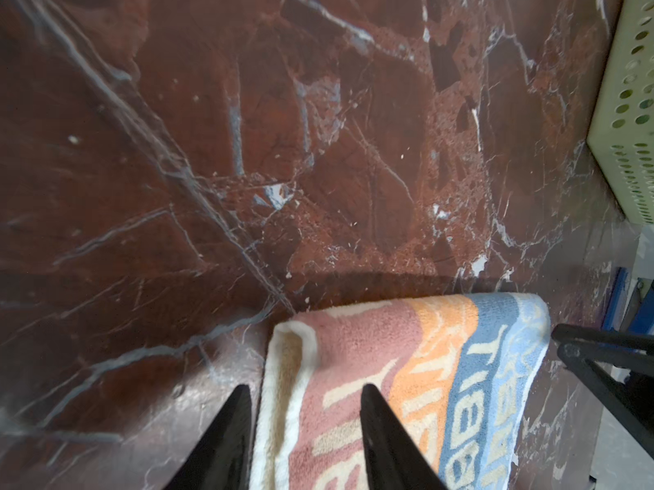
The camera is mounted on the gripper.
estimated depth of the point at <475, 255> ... 21.3 cm
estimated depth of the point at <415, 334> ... 14.2 cm
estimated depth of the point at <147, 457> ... 9.5 cm
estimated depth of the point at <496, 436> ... 24.6 cm
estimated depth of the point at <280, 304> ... 12.0 cm
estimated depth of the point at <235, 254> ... 10.5 cm
